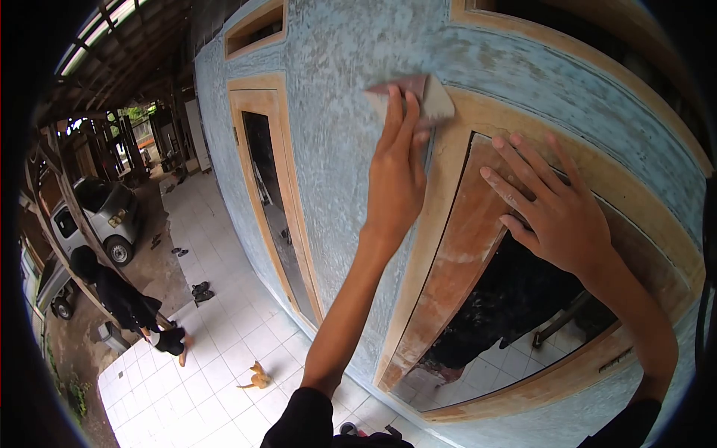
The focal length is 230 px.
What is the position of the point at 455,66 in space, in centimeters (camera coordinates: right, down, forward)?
(8.9, -17.1, 18.5)

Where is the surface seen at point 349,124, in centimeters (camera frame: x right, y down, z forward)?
(-3.4, -16.2, 32.9)

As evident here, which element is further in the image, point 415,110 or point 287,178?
point 287,178

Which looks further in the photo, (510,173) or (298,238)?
(298,238)

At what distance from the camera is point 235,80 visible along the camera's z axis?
1.771ft

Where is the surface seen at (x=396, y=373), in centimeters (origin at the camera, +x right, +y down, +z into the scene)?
(10.5, 59.0, 80.5)

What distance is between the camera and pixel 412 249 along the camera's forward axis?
37.6cm

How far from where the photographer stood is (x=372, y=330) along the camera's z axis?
2.276 ft

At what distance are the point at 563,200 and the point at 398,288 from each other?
0.362 meters

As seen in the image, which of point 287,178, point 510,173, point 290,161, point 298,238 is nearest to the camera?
point 510,173

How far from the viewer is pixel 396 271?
43.8 cm

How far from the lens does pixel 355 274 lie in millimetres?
272

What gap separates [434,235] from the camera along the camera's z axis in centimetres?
33.1

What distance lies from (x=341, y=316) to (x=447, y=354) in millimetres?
1032

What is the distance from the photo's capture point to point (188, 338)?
164.5 cm

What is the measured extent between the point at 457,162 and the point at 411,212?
0.085 meters

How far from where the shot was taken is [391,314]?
55.0 centimetres

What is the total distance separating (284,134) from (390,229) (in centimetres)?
39.0

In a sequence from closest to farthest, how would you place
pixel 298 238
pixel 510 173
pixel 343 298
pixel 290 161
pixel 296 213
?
pixel 510 173
pixel 343 298
pixel 290 161
pixel 296 213
pixel 298 238

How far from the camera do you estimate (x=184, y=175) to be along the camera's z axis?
4.443 m

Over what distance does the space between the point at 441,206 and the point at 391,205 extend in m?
0.092

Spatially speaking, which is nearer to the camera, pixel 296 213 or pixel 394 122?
pixel 394 122

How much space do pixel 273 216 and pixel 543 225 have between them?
2.883 feet
